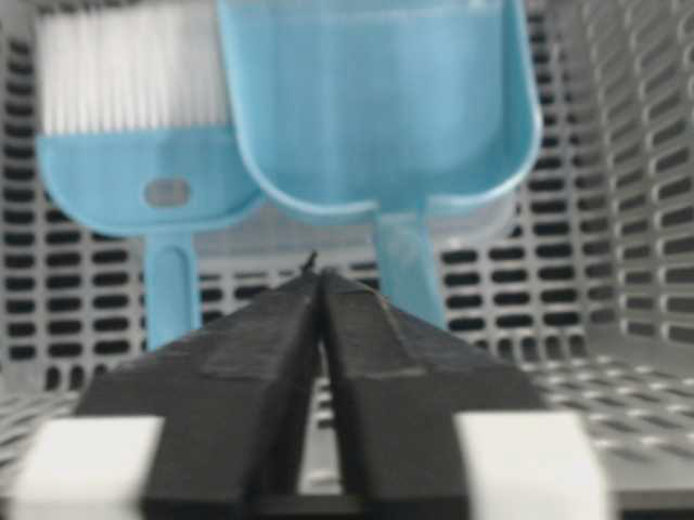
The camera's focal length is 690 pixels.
camera to the spot at pixel (438,194) distance pls
A. 74.9 cm B. 35.2 cm
=> B
What's the depth of the spot at pixel (490,99) in this frame?
A. 73.5 cm B. 37.0 cm C. 18.6 cm
=> B
Work out how far the spot at pixel (412,156) is from the camera's viewpoint.
A. 330.2 cm B. 36.0 cm C. 75.4 cm D. 157.8 cm
=> B
Is the gap between the camera and the spot at pixel (164,317) smaller than 20 cm?
A. Yes B. No
=> B
Please report the distance between the lens and the spot at pixel (337,202).
A. 22.8 cm B. 35.1 cm
=> B
